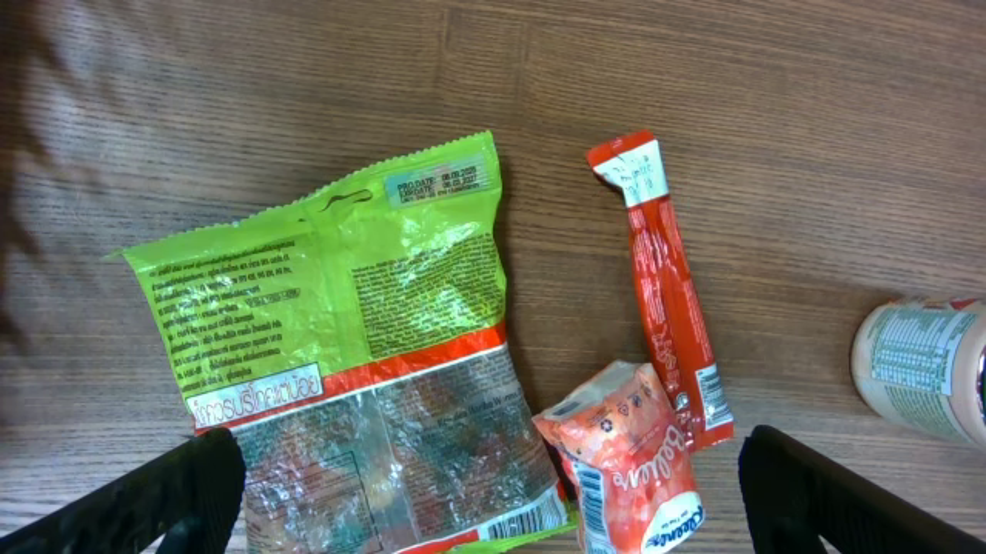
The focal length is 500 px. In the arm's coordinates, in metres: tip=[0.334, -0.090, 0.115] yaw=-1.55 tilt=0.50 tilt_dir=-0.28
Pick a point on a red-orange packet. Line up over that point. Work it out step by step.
Red-orange packet: at (624, 160)
Where the gripper would land: (450, 369)
Offset right in the picture ≈ 0.077 m
Offset up in the picture ≈ 0.088 m
Picture right, in the arm's axes = (cos(yaw), sin(yaw)) = (cos(-1.55), sin(-1.55)) = (0.021, -1.000)
Picture up, in the arm's axes = (-sin(yaw), cos(yaw)) = (1.000, 0.021)
Move = offset right * picture right + offset up * picture up = 0.077 * (0.021, -1.000) + 0.088 * (1.000, 0.021) = (0.090, -0.075) m
Goal = tip + move = (0.334, -0.090) + (0.090, -0.075) = (0.424, -0.165) m
Distance to move = sqrt(0.090^2 + (-0.075)^2) = 0.117 m
Already lined up (within 0.02 m)? 0.117 >= 0.02, so no
